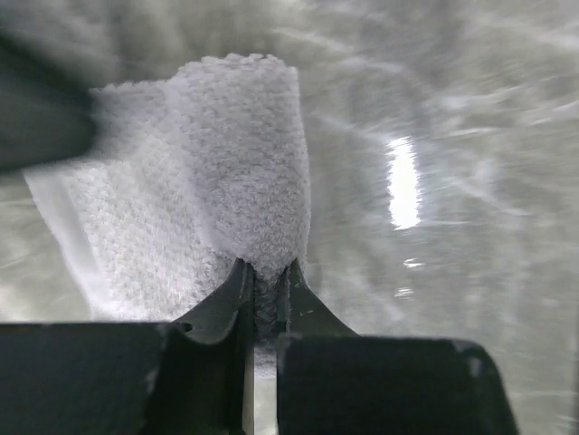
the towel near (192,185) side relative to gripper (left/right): left
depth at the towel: 152 millimeters
